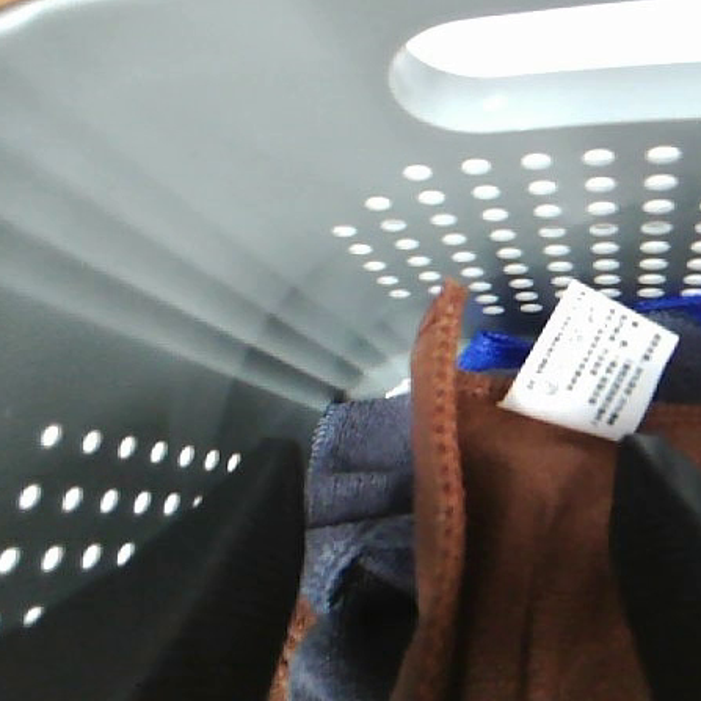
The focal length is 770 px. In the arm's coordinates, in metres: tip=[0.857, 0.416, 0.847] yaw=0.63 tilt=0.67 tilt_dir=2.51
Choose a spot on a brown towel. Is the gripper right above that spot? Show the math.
Brown towel: pixel (537, 544)
Spot straight below the gripper: (462, 494)
Error right in the image ≈ 0.010 m
Error up in the image ≈ -0.008 m
Image right, in the arm's axes = (cos(yaw), sin(yaw)) = (cos(0.63), sin(0.63)) = (0.808, 0.589)
Image up, in the arm's axes = (-sin(yaw), cos(yaw)) = (-0.589, 0.808)
Move = error right · image right + error up · image up = 0.010 · (0.808, 0.589) + (-0.008) · (-0.589, 0.808) = (0.013, -0.001) m
Goal = tip + move = (0.857, 0.416) + (0.013, -0.001) = (0.870, 0.415) m
Length of the move = √(0.013² + (-0.001)²) = 0.013 m
Lined up (within 0.02 m)? 0.013 < 0.02, so yes
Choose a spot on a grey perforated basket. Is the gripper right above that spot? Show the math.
Grey perforated basket: pixel (193, 185)
Spot straight below the gripper: (462, 494)
Error right in the image ≈ -0.042 m
Error up in the image ≈ 0.049 m
Image right, in the arm's axes = (cos(yaw), sin(yaw)) = (cos(0.63), sin(0.63)) = (0.808, 0.589)
Image up, in the arm's axes = (-sin(yaw), cos(yaw)) = (-0.589, 0.808)
Move = error right · image right + error up · image up = -0.042 · (0.808, 0.589) + 0.049 · (-0.589, 0.808) = (-0.063, 0.015) m
Goal = tip + move = (0.857, 0.416) + (-0.063, 0.015) = (0.794, 0.431) m
Length of the move = √((-0.063)² + 0.015²) = 0.065 m
Lined up (within 0.02 m)? 0.065 ≥ 0.02, so no
